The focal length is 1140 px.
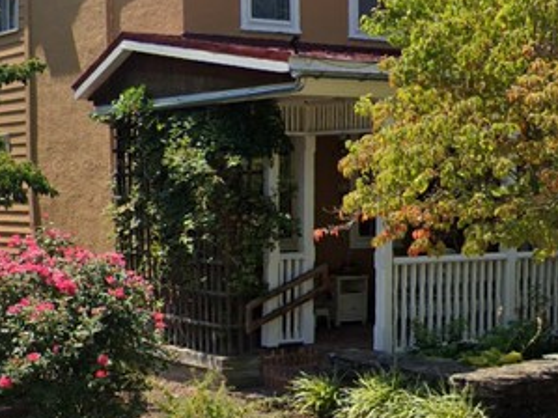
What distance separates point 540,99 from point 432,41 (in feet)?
3.45

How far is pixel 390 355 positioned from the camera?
1129 cm

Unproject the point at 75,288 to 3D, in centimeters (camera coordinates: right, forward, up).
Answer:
(-131, 742, -51)

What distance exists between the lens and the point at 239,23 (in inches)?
599

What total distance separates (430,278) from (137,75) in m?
4.64

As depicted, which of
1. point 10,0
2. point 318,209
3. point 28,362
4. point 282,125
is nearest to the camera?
point 28,362

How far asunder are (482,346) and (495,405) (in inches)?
85.4

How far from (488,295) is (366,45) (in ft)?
15.7

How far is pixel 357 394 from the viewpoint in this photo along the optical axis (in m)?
10.6

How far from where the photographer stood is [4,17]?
1936 cm

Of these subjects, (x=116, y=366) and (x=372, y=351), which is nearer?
(x=116, y=366)

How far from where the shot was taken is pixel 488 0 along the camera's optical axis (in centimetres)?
841

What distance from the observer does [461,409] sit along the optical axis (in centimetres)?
968

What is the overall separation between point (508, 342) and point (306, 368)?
223 centimetres

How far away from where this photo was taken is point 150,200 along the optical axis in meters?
13.4

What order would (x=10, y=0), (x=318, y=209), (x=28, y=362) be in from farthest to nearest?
(x=10, y=0) → (x=318, y=209) → (x=28, y=362)

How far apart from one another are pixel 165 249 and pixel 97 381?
19.6 ft

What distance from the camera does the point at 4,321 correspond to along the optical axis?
7.25 m

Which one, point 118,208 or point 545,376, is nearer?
point 545,376

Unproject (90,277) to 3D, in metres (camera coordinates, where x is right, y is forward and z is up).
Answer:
(-1.24, 7.61, -0.45)

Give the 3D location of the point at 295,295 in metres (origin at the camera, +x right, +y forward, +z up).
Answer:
(0.19, 12.92, -0.97)

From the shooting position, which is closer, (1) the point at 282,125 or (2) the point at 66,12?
(1) the point at 282,125

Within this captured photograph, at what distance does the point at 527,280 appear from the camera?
43.1 feet
